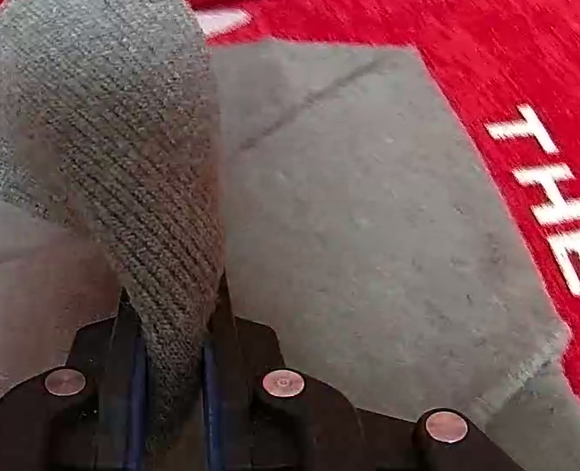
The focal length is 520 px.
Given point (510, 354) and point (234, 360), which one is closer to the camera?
point (234, 360)

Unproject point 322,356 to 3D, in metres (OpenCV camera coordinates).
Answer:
(0.012, 0.041, 0.176)

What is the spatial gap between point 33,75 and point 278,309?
0.415ft

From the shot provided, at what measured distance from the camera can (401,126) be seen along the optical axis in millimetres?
220

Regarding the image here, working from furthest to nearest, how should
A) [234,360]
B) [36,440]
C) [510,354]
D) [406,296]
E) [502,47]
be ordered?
[502,47] > [406,296] > [510,354] > [234,360] > [36,440]

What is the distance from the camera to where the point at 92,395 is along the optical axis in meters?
0.076

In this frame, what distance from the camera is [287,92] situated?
0.763 feet

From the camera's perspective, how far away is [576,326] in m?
0.189

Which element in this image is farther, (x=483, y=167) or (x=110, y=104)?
(x=483, y=167)

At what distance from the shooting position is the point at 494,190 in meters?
0.202

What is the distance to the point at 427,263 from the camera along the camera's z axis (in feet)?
0.617

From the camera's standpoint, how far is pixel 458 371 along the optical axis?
166 millimetres

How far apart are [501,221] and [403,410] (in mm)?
80

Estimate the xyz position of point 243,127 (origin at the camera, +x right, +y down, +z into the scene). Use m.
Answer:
(-0.020, -0.047, 0.225)

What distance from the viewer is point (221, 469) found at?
7.0cm

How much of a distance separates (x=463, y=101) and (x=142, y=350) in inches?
8.45

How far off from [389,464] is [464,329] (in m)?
0.108

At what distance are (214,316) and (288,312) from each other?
0.281 feet

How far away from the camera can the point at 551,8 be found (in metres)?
0.308

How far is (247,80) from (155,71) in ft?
0.538

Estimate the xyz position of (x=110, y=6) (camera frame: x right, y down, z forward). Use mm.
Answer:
(-28, -36, 74)

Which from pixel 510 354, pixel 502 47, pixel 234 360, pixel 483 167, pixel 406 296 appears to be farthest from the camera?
pixel 502 47
